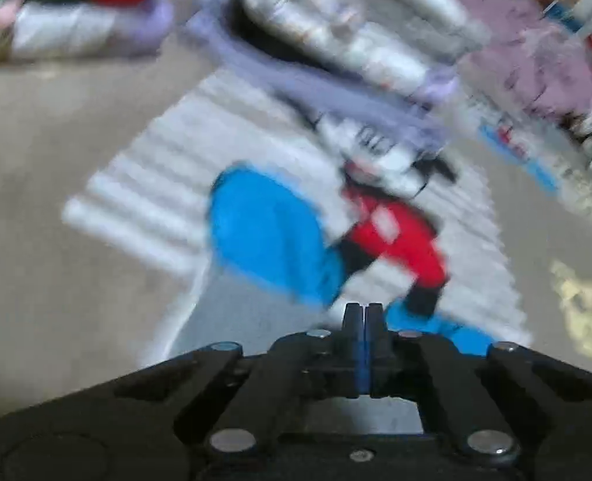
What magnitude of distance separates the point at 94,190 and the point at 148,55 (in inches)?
6.30

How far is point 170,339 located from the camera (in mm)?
164

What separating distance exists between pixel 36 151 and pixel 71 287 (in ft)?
0.270

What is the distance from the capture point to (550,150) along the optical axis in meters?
0.876

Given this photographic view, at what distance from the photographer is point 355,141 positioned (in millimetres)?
370

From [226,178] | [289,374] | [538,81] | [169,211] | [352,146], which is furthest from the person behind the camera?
[538,81]

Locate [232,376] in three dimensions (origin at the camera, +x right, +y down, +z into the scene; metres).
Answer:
(-0.014, 0.030, 0.091)

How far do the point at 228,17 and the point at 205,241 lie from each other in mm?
244

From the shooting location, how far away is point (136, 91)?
0.265 metres

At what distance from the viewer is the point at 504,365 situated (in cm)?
8.2

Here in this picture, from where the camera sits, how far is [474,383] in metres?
0.076

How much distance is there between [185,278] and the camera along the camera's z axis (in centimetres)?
18.8

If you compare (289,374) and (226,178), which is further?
(226,178)

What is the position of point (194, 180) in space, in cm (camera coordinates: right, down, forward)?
(-5.7, -3.2, 23.5)

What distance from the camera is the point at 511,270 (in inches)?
13.85

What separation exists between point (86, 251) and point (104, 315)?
0.031 meters

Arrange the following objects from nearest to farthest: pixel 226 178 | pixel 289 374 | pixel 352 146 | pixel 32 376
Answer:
pixel 289 374 < pixel 32 376 < pixel 226 178 < pixel 352 146

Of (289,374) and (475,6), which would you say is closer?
(289,374)

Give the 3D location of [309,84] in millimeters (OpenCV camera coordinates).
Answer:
(9, -140, 373)

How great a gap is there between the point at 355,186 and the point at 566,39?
1451 millimetres

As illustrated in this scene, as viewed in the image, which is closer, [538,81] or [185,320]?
[185,320]

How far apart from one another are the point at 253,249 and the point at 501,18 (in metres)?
1.499

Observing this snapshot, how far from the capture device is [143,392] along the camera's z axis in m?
0.081
